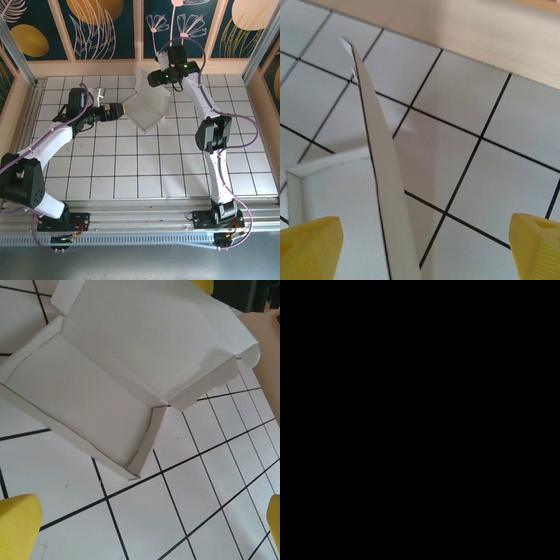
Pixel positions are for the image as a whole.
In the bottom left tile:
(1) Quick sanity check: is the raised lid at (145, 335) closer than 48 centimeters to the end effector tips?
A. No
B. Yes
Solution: B
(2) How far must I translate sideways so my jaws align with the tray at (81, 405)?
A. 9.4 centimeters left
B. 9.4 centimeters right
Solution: A
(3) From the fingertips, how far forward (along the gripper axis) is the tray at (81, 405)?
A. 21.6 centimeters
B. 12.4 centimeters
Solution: A
